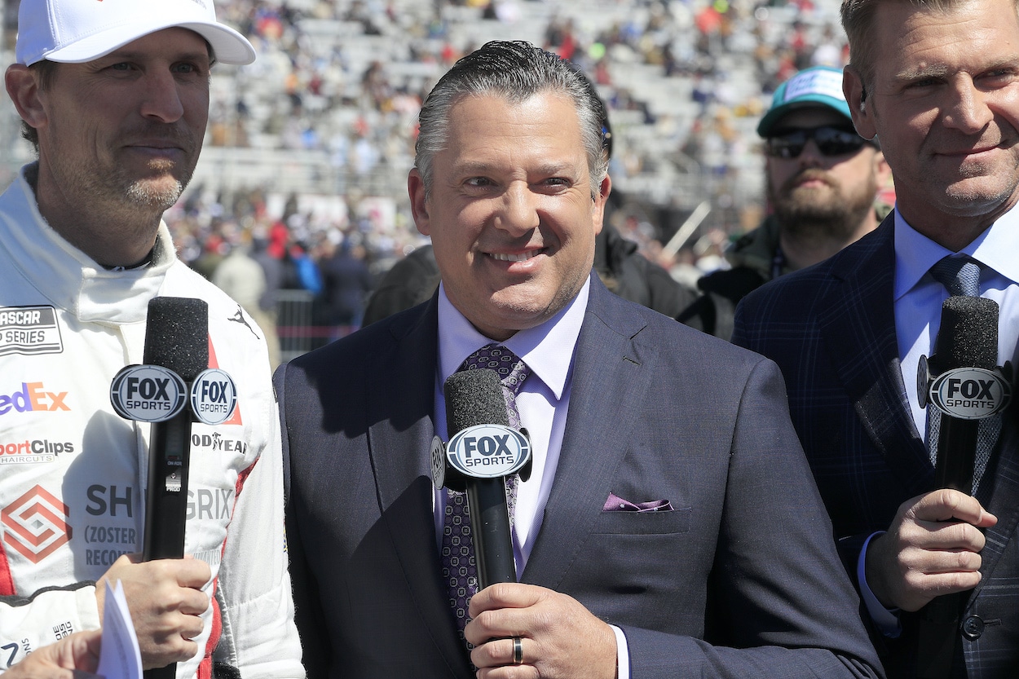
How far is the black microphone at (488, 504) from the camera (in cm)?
211.9
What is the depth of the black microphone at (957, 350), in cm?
228.9
